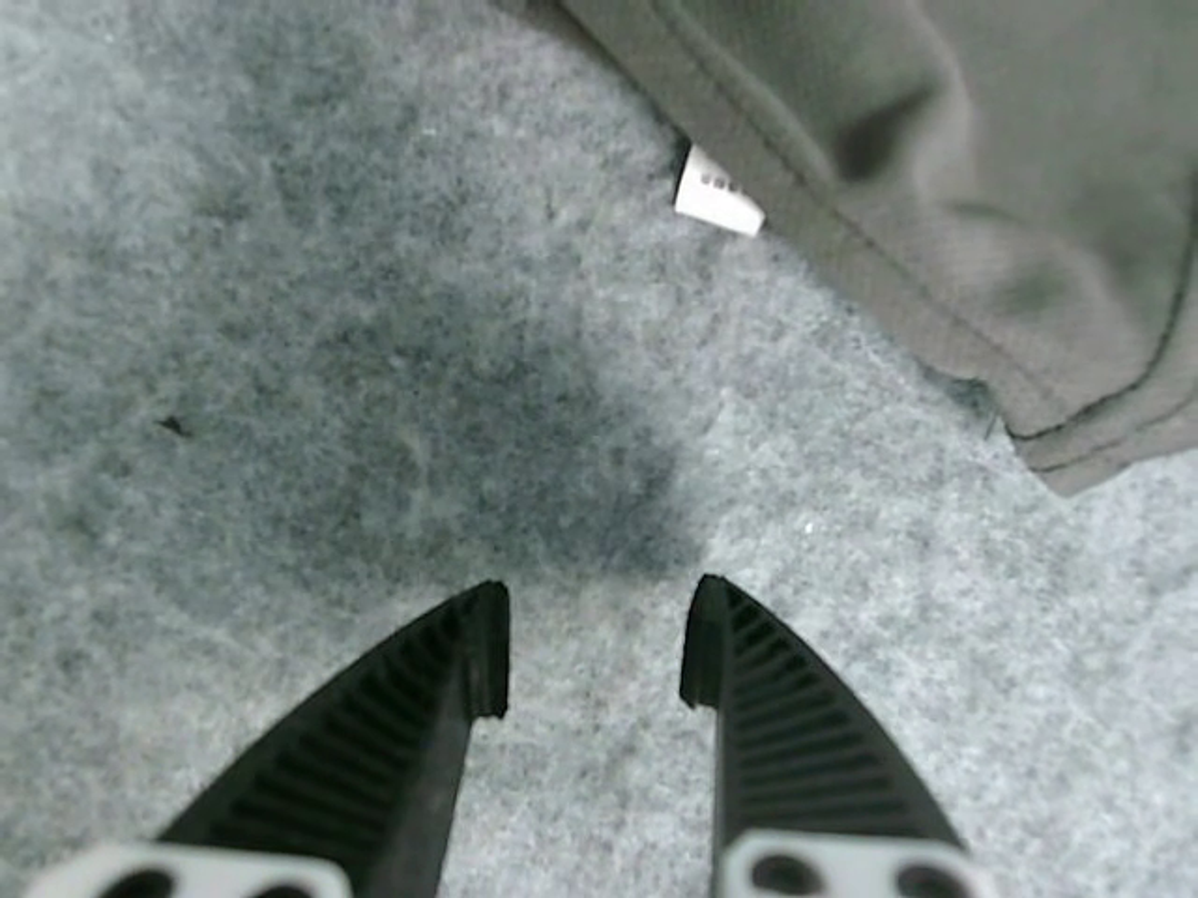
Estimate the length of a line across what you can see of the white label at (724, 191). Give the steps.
Physical size: about 1.3 cm
Opposite edges: (679, 176), (756, 202)
Size in the image = sqrt((756 - 679)^2 + (202 - 176)^2) = 81 px
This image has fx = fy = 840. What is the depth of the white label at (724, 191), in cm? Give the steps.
Depth = focal length * physical size / size in the image = 840 * 1.3 / 81 = 13.5 cm
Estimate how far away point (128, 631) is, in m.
0.131
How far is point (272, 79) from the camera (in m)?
0.134
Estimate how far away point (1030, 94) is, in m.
0.140
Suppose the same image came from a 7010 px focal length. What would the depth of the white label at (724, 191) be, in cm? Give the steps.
Depth = focal length * physical size / size in the image = 7010 * 1.3 / 81 = 112.5 cm
